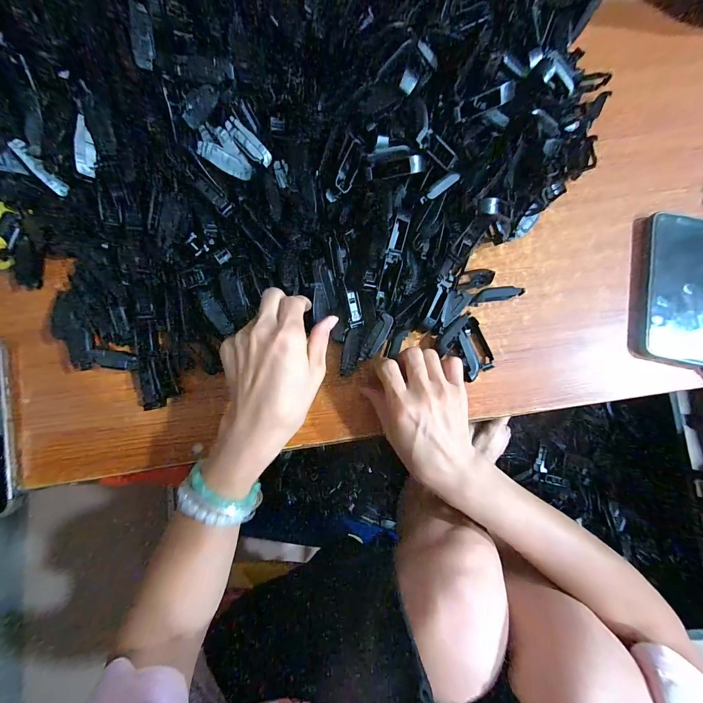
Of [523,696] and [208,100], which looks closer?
[523,696]

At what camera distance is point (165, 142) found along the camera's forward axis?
0.910ft

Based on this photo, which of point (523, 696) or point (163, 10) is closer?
point (523, 696)

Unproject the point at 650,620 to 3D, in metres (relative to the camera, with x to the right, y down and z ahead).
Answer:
(0.224, 0.201, 0.232)

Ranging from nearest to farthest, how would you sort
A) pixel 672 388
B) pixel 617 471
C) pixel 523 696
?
pixel 523 696, pixel 672 388, pixel 617 471

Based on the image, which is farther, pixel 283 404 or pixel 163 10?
pixel 163 10

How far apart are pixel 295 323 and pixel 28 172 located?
300 mm

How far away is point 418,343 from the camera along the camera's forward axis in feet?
1.082

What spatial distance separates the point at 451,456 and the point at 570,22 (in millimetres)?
483

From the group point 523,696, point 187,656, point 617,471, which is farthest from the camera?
point 617,471

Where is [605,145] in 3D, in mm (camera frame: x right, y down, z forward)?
(306, -248, 374)

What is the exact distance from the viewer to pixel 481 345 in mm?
323

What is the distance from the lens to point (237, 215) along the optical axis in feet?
0.939

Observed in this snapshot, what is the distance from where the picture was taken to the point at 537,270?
34.3cm

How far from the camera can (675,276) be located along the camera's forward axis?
12.99 inches

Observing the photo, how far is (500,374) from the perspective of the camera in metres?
0.324

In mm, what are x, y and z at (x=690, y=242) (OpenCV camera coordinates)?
(361, -116, 330)

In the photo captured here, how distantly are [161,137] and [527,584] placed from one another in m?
0.489

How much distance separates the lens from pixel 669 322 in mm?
327

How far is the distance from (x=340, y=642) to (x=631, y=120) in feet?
2.897

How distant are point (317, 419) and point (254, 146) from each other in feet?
0.905

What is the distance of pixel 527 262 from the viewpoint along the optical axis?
34.5 cm

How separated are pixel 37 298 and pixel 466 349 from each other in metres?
0.446
